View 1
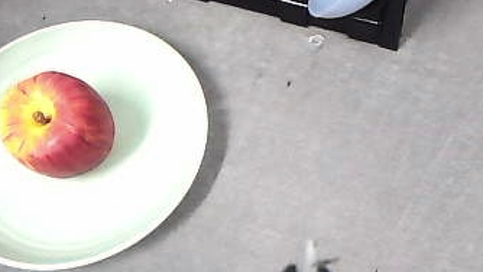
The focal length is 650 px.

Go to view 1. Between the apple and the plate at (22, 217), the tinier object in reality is the apple.
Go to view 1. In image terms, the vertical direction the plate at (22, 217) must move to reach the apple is up.
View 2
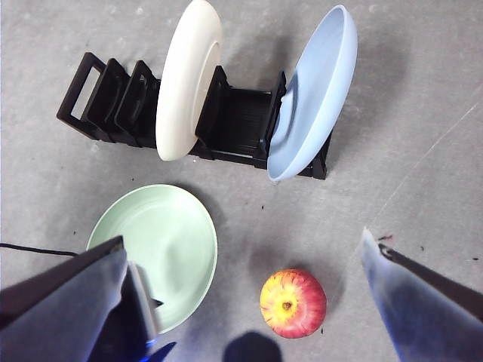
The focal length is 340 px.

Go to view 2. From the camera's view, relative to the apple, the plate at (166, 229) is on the left.
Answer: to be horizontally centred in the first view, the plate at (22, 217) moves right.
